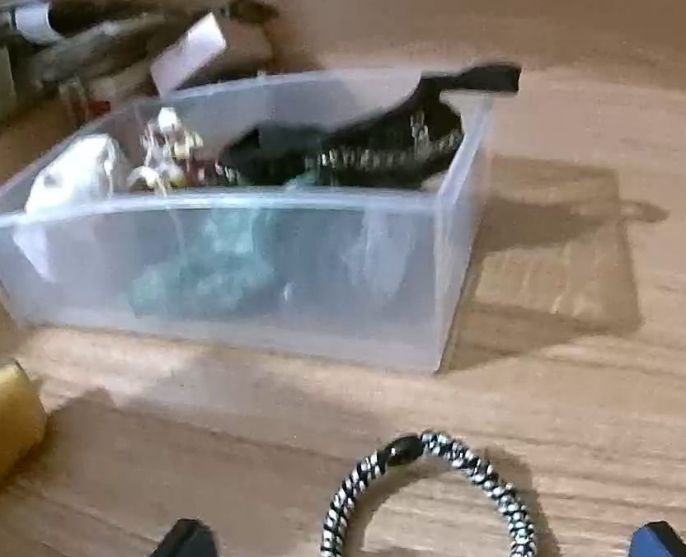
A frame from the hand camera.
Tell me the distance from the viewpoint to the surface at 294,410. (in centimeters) 17 cm
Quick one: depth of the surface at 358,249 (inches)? 6 in
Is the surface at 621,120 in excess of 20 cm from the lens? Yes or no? yes
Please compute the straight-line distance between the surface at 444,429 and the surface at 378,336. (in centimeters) 4 cm
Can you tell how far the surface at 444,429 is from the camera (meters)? 0.16 m
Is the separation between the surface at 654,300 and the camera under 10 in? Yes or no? yes
